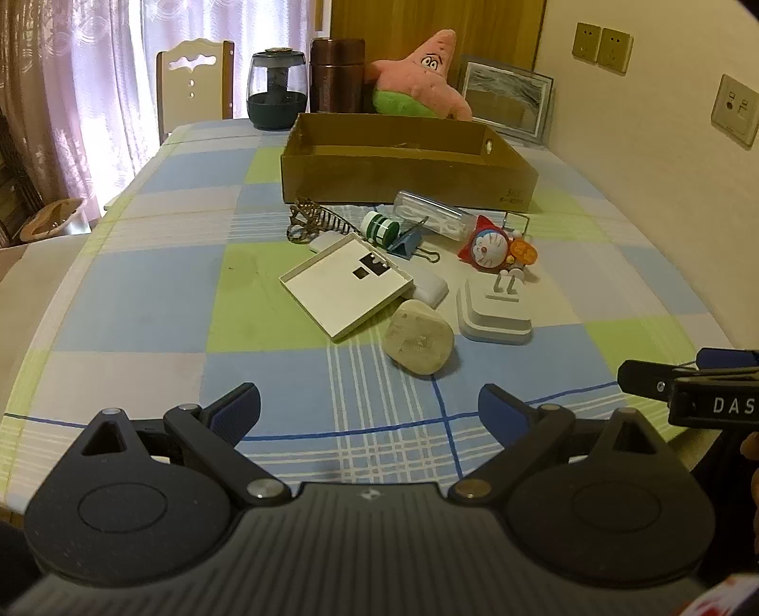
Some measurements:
Would the beige rounded block @ (417,336) need a longer hook than the green-and-white spool @ (378,227) to pull it in to the camera?
no
With a depth crop keeping only points farther than some threshold, which of the beige rounded block @ (417,336) or the green-and-white spool @ (378,227) could be kept while the other is removed?
the green-and-white spool
